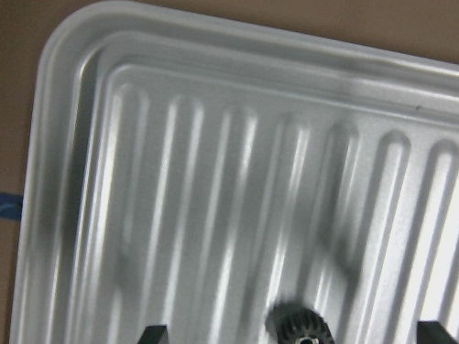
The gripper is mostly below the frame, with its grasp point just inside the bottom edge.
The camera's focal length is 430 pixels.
Say the depth of the bearing gear. No need to be exact. Write numbers in words. -> Sixteen centimetres
